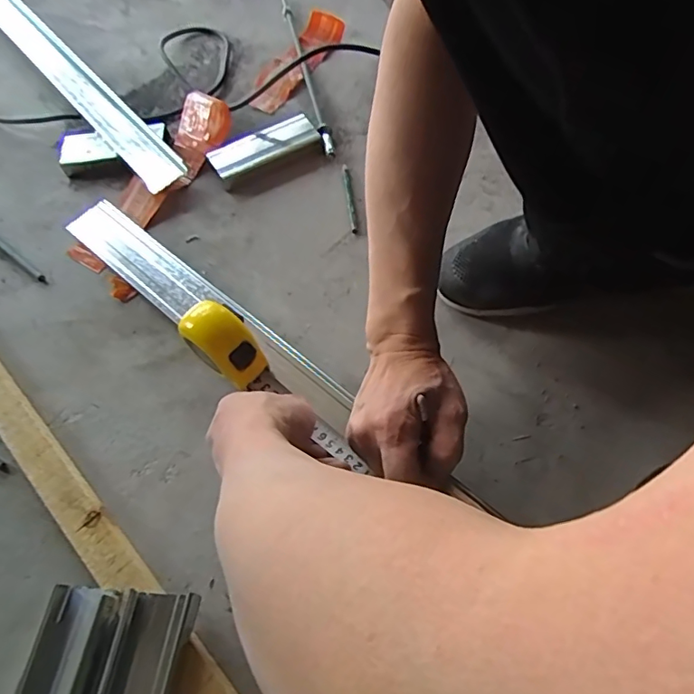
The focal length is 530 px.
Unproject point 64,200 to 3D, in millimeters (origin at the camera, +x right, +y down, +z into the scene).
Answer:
(-325, -167, 640)

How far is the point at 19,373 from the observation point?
20.28 inches

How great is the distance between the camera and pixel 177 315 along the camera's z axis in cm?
51.6

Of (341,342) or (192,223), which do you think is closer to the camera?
(341,342)

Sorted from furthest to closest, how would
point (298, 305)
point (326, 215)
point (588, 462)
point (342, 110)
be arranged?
point (342, 110) > point (326, 215) > point (298, 305) > point (588, 462)

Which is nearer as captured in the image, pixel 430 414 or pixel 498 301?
pixel 430 414

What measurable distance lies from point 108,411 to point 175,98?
1.417 ft

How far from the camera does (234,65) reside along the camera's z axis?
2.404 ft

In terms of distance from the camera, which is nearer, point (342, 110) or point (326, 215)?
point (326, 215)

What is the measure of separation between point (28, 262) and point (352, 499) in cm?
53.6

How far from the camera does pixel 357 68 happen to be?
2.322ft

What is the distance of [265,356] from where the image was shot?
17.66 inches

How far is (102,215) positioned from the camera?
581 millimetres

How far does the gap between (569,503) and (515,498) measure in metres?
0.043

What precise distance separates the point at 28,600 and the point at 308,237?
418mm

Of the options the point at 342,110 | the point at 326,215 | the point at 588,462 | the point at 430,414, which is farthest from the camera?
the point at 342,110

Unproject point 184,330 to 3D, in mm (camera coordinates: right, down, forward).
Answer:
(-131, -12, 438)

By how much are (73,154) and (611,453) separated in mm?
655

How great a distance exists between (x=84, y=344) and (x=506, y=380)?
41.1 cm

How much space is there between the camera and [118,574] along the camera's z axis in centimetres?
40.5

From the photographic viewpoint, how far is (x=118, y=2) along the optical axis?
2.713 ft

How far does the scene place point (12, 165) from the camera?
2.169 ft

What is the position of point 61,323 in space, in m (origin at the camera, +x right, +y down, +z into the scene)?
(-0.285, -0.022, 0.547)
